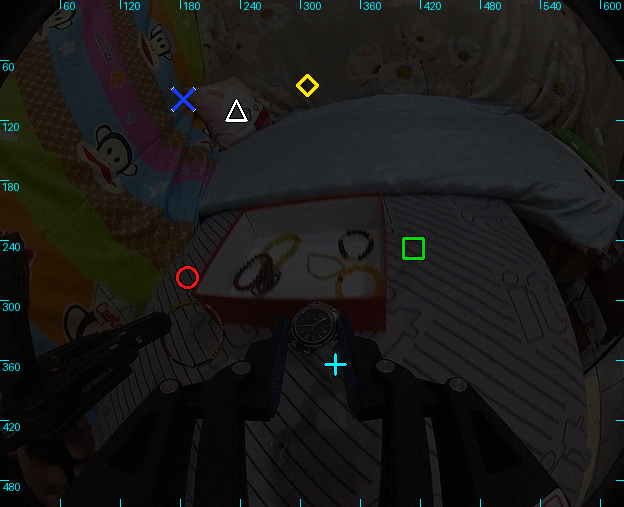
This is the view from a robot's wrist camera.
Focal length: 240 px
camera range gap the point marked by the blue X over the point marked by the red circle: 32.3 cm
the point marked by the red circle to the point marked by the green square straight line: 38.1 cm
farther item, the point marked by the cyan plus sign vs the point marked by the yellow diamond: The point marked by the yellow diamond
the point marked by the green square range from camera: 31.9 cm
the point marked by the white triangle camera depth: 84.7 cm
